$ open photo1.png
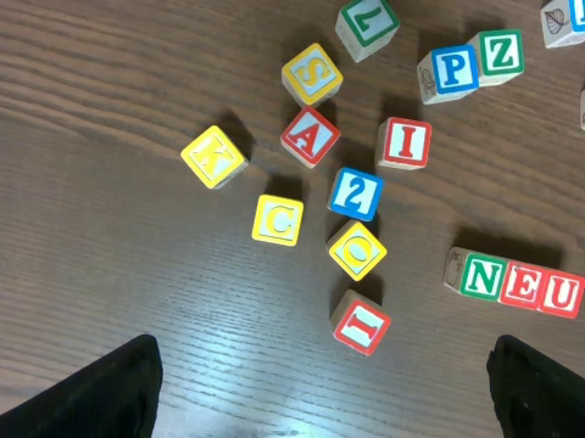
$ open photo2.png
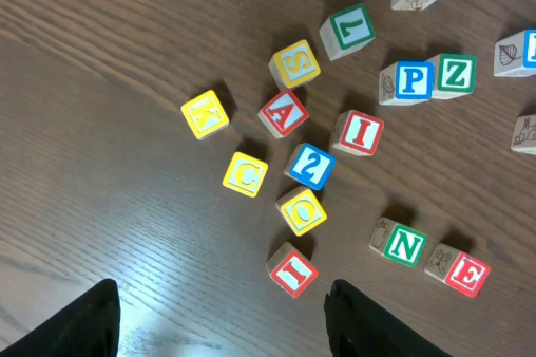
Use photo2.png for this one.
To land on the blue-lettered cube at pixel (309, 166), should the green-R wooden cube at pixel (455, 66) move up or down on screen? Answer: down
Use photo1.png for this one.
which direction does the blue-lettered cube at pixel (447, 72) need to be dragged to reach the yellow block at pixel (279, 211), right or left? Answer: left
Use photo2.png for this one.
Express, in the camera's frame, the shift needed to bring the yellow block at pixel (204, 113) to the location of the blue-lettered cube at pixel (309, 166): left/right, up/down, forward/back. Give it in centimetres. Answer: 8.5 cm to the right, 4.2 cm down, 0.2 cm forward
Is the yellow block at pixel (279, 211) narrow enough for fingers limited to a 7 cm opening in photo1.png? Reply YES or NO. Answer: YES
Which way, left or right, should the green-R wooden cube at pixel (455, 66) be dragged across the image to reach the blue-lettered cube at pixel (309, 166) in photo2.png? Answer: left
